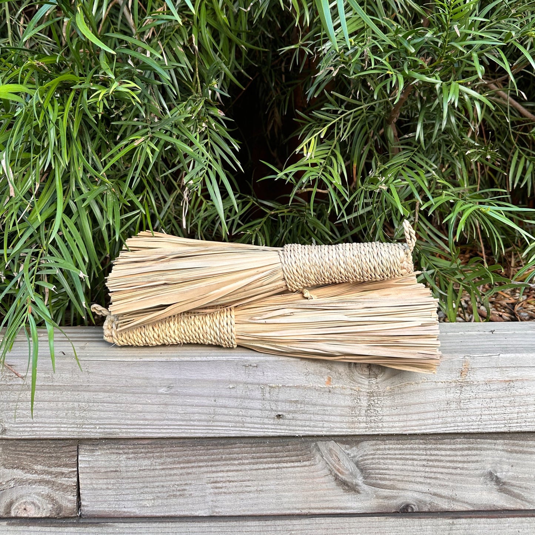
Sanity check: how long is the hand broom at pixel (x=313, y=325) really? 290 mm
Distance of the hand broom at pixel (x=313, y=325) from the lens? 635 mm
